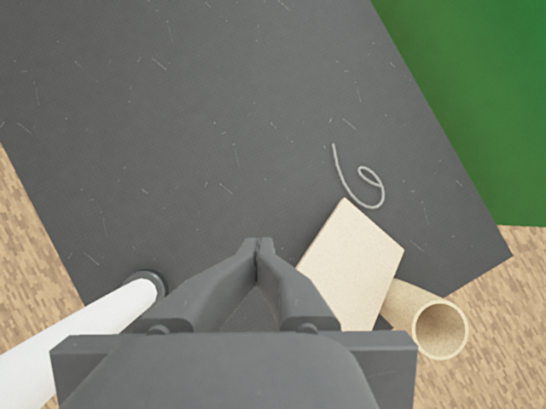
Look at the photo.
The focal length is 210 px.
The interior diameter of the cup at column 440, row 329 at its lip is 3 in.
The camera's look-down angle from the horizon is 86 deg.
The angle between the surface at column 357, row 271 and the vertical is 67 deg.
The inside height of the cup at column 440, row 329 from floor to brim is 5 in.
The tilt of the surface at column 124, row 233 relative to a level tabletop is 0 deg.
